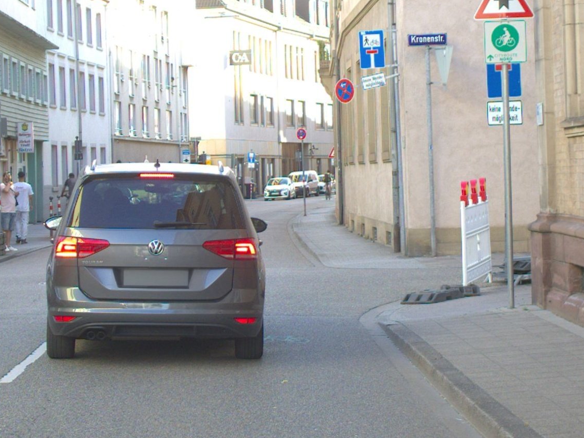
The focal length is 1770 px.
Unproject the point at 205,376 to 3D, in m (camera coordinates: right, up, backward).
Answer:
(-0.66, -1.20, -13.59)

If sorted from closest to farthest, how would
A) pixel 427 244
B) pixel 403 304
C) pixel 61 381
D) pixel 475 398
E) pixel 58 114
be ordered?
pixel 475 398
pixel 61 381
pixel 403 304
pixel 427 244
pixel 58 114

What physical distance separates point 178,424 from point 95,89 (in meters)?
62.9

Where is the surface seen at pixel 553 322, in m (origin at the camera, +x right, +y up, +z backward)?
(2.39, -0.95, -16.36)

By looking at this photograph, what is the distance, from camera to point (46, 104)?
61.1m

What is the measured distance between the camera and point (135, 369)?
548 inches

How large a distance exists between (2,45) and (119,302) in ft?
125

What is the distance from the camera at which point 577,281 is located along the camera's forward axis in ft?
54.5

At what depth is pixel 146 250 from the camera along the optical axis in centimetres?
1361

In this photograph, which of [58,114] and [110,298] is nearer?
[110,298]

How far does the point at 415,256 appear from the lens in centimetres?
3011

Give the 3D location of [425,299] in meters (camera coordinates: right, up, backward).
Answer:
(1.53, -0.92, -20.40)

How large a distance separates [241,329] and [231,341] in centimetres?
16

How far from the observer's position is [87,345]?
45.0 feet

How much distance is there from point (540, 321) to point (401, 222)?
1707 cm

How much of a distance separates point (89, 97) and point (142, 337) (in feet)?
196

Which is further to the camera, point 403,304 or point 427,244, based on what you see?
point 427,244

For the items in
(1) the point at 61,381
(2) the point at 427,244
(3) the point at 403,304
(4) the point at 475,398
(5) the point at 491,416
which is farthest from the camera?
(2) the point at 427,244

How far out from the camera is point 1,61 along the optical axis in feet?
167

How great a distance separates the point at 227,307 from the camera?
45.0ft

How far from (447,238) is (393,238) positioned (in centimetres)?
546

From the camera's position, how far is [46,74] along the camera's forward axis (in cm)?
6068

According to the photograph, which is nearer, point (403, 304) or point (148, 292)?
point (148, 292)
